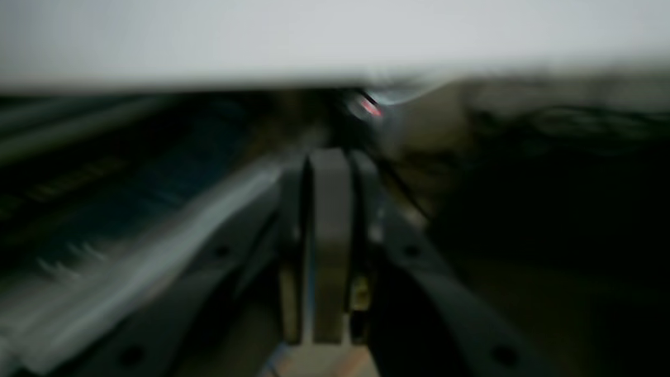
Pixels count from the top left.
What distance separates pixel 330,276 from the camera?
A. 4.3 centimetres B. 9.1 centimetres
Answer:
B
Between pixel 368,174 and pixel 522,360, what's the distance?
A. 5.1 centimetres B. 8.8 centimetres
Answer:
A
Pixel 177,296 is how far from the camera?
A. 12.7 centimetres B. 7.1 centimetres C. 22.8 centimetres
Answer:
B
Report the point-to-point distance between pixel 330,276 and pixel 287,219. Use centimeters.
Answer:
1.5 centimetres.
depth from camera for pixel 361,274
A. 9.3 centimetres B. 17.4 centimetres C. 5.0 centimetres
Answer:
A
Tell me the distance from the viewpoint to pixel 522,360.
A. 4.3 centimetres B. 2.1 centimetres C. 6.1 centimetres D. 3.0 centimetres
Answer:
C
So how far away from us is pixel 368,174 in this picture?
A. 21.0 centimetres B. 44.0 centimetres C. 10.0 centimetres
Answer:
C
